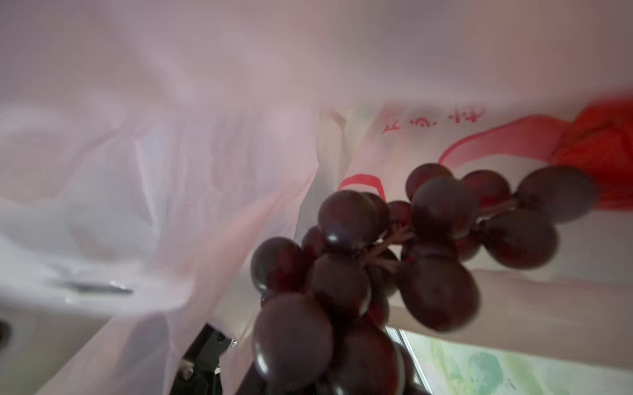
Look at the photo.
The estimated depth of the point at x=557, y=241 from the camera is 8.0 cm.
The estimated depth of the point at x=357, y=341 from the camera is 6.6 cm.
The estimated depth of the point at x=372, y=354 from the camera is 6.4 cm.
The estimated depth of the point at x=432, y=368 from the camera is 22.9 cm.
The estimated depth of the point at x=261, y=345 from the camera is 6.3 cm.
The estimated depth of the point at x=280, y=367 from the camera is 6.0 cm.
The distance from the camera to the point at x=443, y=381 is 21.6 cm.
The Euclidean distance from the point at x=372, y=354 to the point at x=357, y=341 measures 0.5 cm.
